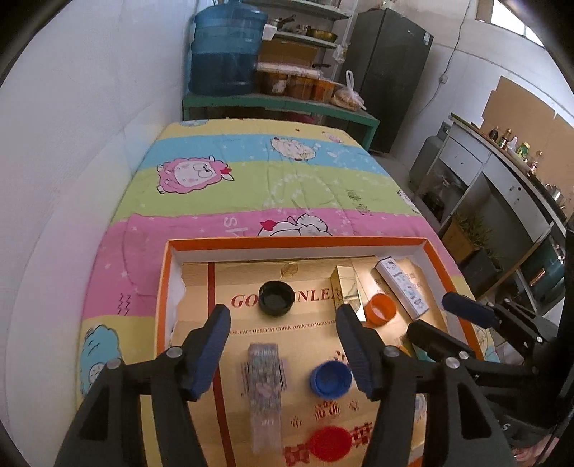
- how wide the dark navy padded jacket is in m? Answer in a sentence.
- I can't find the dark navy padded jacket in this picture.
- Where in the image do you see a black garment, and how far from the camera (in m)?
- I can't see the black garment here.
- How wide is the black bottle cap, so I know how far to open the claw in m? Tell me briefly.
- Looks like 0.030 metres.
